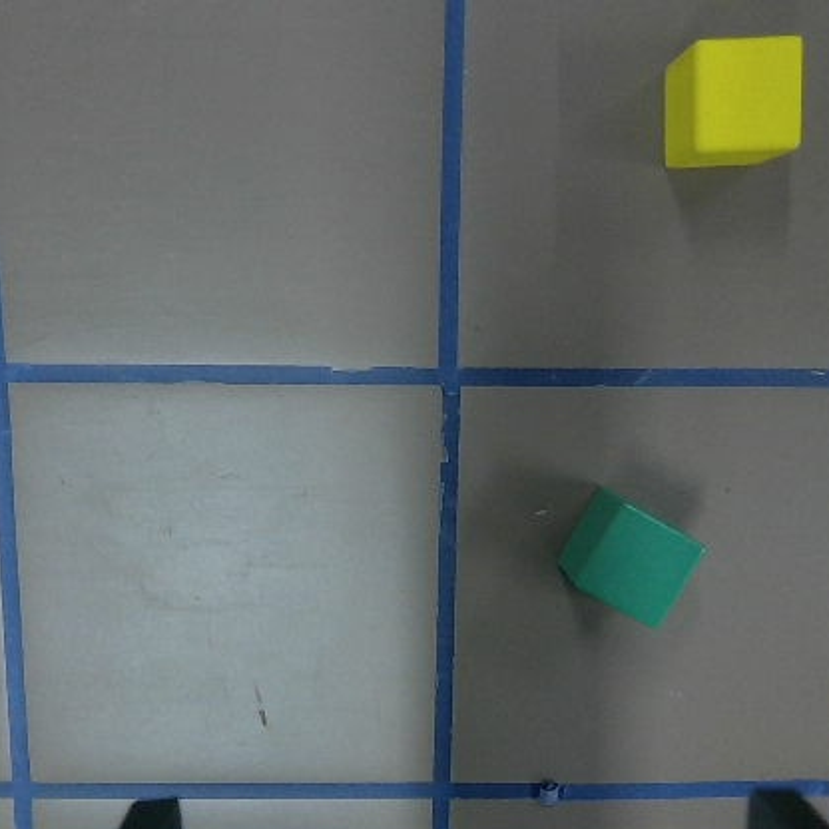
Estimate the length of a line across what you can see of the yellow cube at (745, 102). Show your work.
Actual size ≈ 6.5 cm
Edges: (664, 102), (804, 102)
Size in the image = 804 - 664 = 140 px
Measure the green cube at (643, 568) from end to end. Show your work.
Actual size ≈ 6.6 cm
Edges: (573, 528), (682, 591)
Size in the image = sqrt((682 - 573)^2 + (591 - 528)^2) = 126 px
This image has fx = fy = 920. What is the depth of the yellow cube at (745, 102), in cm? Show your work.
Distance = focal length * actual size / size in the image = 920 * 6.5 / 140 = 42.7 cm
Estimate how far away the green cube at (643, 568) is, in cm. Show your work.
Distance = focal length * actual size / size in the image = 920 * 6.6 / 126 = 48.2 cm
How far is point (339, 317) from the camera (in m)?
0.486
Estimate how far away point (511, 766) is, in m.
0.532
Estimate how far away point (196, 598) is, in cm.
51.2
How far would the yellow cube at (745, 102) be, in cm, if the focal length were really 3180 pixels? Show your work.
Distance = focal length * actual size / size in the image = 3180 * 6.5 / 140 = 147.6 cm
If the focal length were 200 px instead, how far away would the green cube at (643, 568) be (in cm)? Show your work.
Distance = focal length * actual size / size in the image = 200 * 6.6 / 126 = 10.5 cm
